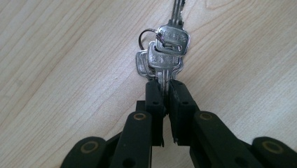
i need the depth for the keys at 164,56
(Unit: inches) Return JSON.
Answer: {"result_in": 3.7}
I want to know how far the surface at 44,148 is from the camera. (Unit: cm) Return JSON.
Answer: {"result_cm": 12.3}
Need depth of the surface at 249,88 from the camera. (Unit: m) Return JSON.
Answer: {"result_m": 0.112}
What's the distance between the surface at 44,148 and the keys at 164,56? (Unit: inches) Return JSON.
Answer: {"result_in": 4.8}
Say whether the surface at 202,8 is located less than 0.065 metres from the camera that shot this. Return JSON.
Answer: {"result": false}
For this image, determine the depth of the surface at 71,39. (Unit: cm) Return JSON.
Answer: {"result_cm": 11.9}
